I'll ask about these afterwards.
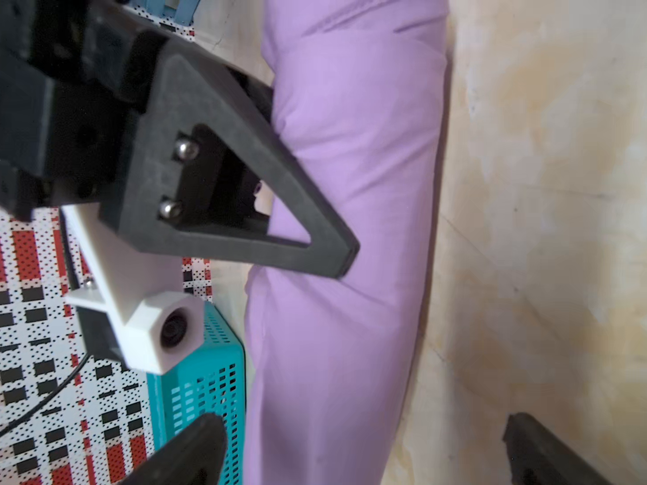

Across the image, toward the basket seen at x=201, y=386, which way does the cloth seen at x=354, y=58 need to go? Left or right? left
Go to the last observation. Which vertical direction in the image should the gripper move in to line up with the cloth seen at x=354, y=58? up
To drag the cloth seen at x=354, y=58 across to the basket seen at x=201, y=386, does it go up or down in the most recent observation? down
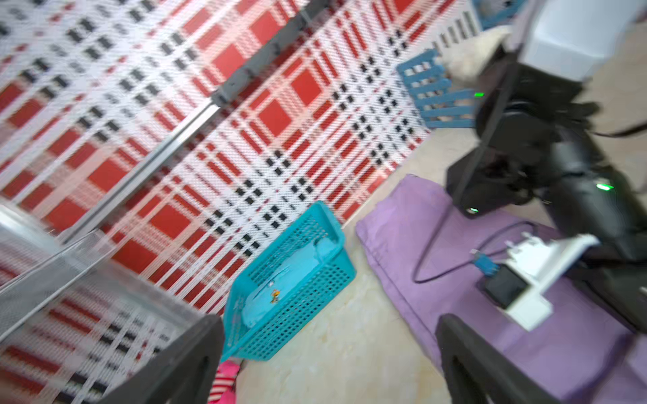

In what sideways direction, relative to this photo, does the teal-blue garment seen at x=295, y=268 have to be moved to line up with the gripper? right
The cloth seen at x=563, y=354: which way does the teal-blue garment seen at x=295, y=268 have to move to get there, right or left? right
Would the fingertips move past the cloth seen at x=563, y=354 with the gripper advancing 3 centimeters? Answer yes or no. No.
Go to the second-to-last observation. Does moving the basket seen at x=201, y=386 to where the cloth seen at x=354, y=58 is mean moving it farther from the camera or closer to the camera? closer
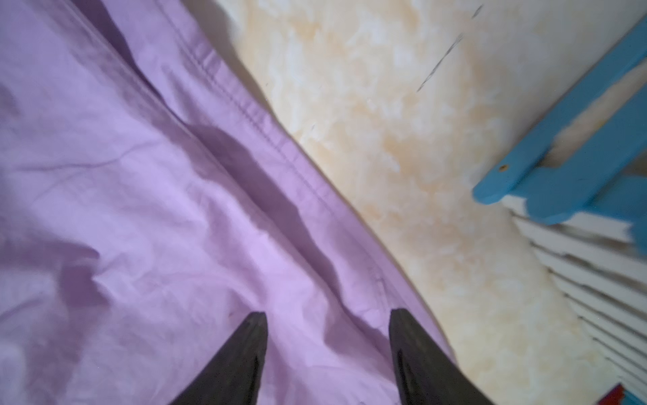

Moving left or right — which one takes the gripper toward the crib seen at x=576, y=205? right
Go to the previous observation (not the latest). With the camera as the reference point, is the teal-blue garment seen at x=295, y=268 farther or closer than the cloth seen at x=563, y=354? farther
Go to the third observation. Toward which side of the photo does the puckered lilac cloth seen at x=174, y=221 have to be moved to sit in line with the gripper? right
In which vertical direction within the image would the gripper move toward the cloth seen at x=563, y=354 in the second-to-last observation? down
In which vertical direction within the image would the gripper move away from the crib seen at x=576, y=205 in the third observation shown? down
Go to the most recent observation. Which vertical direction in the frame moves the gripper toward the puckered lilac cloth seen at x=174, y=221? up
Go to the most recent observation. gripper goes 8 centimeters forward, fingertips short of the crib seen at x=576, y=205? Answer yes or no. No.
